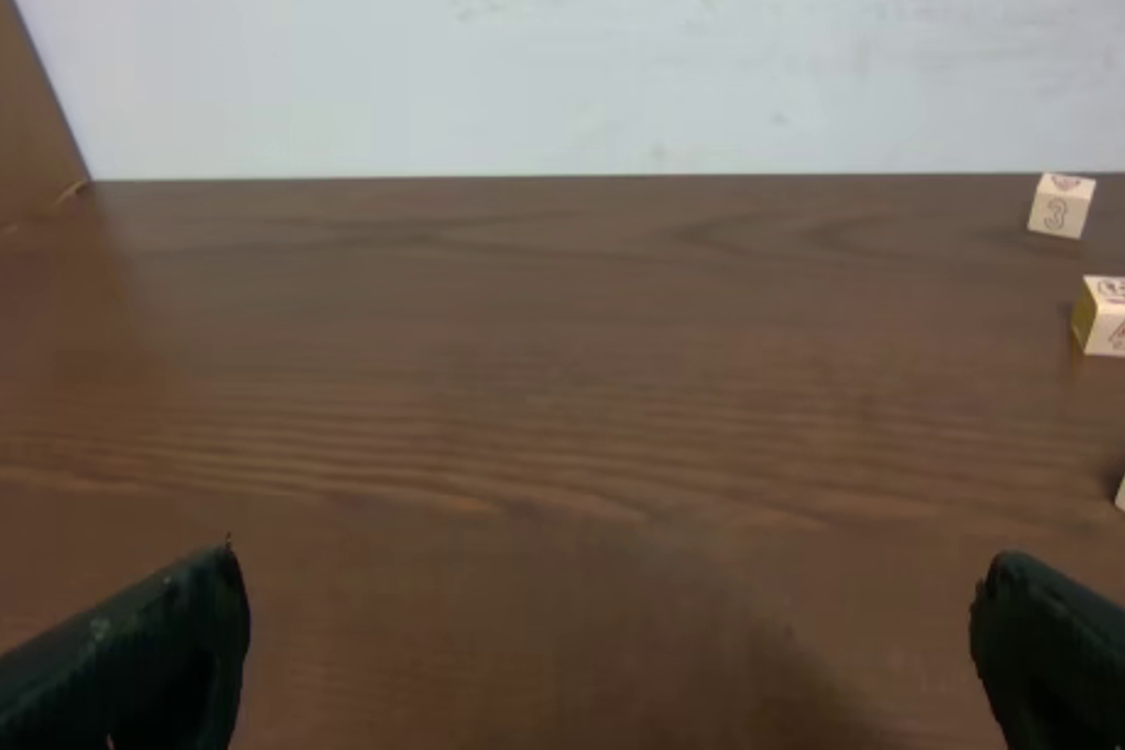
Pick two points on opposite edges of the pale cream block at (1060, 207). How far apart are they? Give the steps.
Actual size ≈ 3.5 cm
Edge pixels: (1054, 233), (1068, 176)
Size in the image = √((1068 − 1054)² + (233 − 176)²) = 59 px
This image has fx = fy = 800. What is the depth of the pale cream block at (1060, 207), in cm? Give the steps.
Depth = focal length × actual size / size in the image = 800 × 3.5 / 59 = 47.5 cm
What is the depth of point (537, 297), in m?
0.474
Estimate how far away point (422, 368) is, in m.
0.420
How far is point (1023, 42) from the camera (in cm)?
53.0
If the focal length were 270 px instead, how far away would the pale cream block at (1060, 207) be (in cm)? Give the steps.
Depth = focal length × actual size / size in the image = 270 × 3.5 / 59 = 16.0 cm
